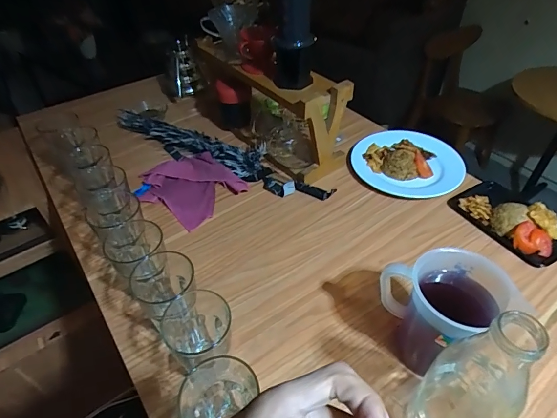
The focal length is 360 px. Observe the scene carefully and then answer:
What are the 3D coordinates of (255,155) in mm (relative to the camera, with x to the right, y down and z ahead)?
(-55, -127, 864)

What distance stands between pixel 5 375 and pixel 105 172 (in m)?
0.776

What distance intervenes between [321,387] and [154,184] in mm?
722

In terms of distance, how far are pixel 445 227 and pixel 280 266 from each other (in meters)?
0.347

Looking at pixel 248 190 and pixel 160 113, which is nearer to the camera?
pixel 248 190

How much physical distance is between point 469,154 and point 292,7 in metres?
2.363

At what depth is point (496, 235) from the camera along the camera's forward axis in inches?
28.13

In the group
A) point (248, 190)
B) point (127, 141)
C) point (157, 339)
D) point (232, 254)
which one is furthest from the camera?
point (127, 141)

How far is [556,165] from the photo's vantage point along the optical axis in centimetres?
220.5

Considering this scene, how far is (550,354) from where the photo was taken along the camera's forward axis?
547 millimetres

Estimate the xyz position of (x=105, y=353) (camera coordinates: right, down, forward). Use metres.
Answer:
(-0.557, 0.465, 1.174)

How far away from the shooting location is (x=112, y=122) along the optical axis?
1.041 meters

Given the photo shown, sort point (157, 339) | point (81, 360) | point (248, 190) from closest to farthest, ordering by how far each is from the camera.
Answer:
point (157, 339), point (248, 190), point (81, 360)

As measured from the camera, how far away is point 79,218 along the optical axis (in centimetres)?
77.5

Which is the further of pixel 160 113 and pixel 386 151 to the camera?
pixel 160 113

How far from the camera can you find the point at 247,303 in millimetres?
624

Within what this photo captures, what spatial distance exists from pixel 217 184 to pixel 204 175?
4.6 cm

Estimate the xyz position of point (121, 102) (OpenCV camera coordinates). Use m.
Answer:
(-0.503, -0.342, 1.173)

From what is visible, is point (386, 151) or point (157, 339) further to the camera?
point (386, 151)

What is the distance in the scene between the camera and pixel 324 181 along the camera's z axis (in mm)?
860

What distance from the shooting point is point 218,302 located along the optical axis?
0.640 m

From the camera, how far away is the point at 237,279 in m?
0.660

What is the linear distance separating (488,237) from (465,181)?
0.159 metres
